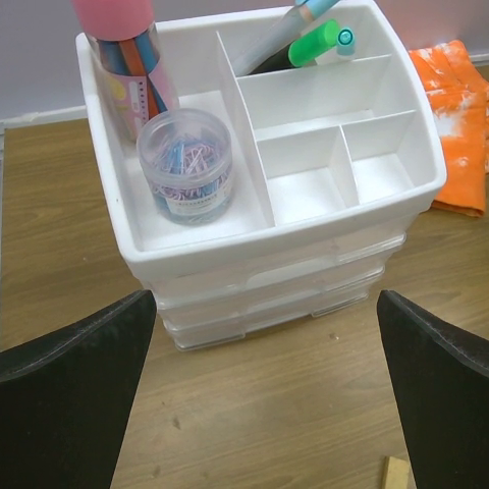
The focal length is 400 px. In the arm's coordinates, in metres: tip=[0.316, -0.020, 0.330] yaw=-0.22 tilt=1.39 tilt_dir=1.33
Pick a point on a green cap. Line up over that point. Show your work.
Green cap: pixel (321, 40)
Going straight down, the gripper lands at: (251, 412)
Gap right in the picture: about 0.036 m
Gap up in the picture: about 0.198 m
Picture right, in the arm's axes = (cos(yaw), sin(yaw)) = (cos(-0.22), sin(-0.22)) = (0.976, -0.218)
Picture up, in the arm's axes = (-sin(yaw), cos(yaw)) = (0.218, 0.976)
Move = gap right * picture right + gap up * picture up = 0.036 * (0.976, -0.218) + 0.198 * (0.218, 0.976) = (0.078, 0.185) m
Goal = tip + move = (0.316, -0.020) + (0.078, 0.185) = (0.394, 0.165) m
Distance to move = sqrt(0.078^2 + 0.185^2) = 0.201 m
Lined up before moving (within 0.02 m)? 0.201 >= 0.02, so no
